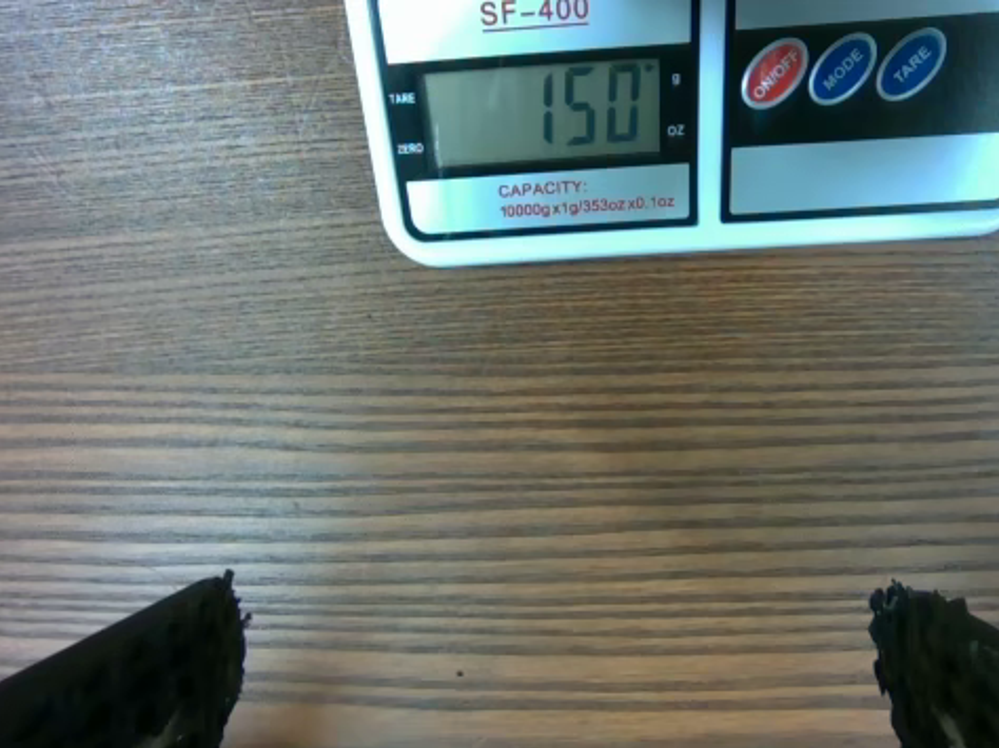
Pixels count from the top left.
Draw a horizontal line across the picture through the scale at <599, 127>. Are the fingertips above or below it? Below
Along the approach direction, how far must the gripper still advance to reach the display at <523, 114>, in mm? 89
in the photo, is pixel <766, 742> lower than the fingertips Yes
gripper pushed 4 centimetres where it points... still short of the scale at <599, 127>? Yes
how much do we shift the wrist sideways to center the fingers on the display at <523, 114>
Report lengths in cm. left by 1.1
